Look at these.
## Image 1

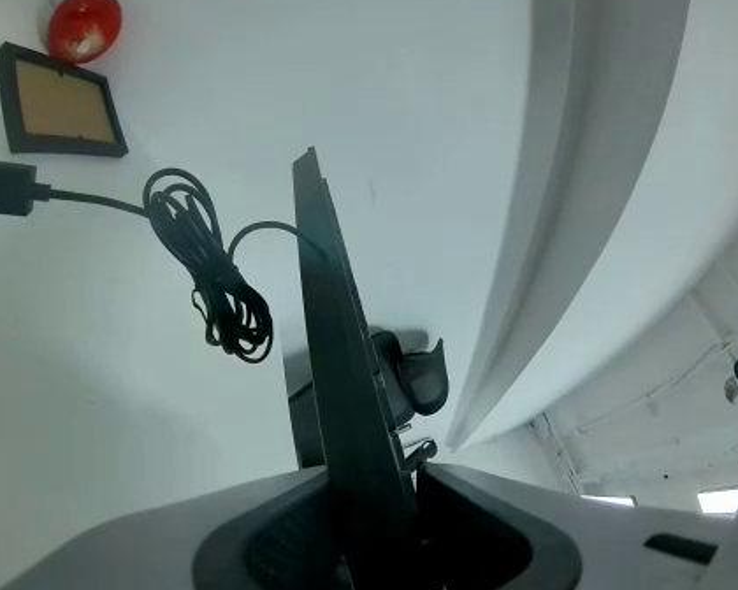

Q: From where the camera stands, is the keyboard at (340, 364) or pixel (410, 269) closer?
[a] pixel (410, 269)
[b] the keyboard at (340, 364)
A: [b] the keyboard at (340, 364)
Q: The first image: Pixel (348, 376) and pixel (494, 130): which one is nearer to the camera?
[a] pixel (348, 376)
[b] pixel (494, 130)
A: [a] pixel (348, 376)
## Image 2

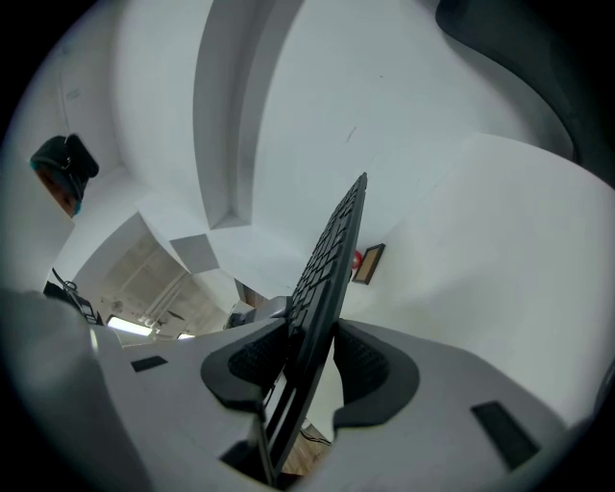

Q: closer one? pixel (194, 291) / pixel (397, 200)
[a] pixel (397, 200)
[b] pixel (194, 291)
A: [a] pixel (397, 200)
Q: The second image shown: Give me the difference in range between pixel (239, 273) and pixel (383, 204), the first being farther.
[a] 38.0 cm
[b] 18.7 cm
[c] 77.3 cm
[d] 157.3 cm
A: [a] 38.0 cm
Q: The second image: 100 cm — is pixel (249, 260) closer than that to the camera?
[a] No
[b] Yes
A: [b] Yes
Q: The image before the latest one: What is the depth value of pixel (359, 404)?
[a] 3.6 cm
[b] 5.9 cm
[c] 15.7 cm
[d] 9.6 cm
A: [d] 9.6 cm
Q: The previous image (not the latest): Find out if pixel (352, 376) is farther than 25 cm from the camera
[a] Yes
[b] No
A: [b] No
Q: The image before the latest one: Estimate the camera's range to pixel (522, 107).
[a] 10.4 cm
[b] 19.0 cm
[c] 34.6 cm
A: [c] 34.6 cm
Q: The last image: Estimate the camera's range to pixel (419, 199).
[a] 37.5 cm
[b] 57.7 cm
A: [a] 37.5 cm
